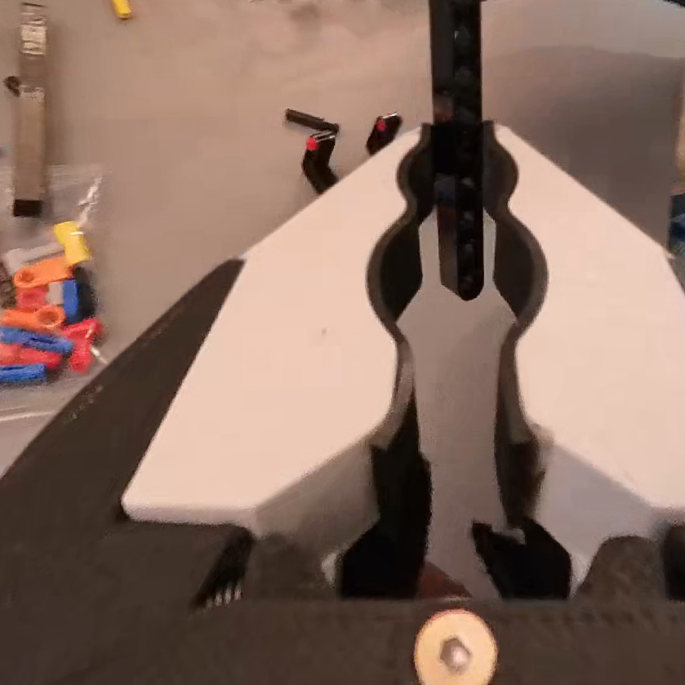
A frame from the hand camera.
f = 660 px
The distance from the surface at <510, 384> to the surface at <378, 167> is 5.2cm.
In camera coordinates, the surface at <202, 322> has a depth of 9.0cm.
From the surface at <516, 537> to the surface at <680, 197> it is 25.0cm.
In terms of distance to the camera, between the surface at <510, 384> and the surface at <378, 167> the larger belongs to the surface at <378, 167>.
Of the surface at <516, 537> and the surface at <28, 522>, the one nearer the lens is the surface at <28, 522>.
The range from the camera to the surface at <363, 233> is 9.9cm.
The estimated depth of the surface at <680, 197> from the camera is 36.5cm.
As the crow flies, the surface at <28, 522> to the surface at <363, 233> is 5.2cm.
